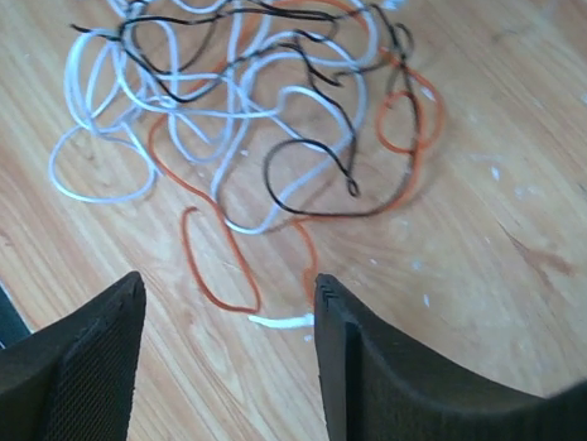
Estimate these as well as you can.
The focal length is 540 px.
How far apart are the surface at x=385, y=423 and the surface at x=244, y=317 in real space, point to point in inches?
6.6

How far does the camera sit from the surface at x=385, y=423 in inches?
2.7

Need depth of the surface at x=147, y=140 from the camera. (Unit: inches)
9.5

What depth does the camera see the surface at x=441, y=123 at in inches?
8.4

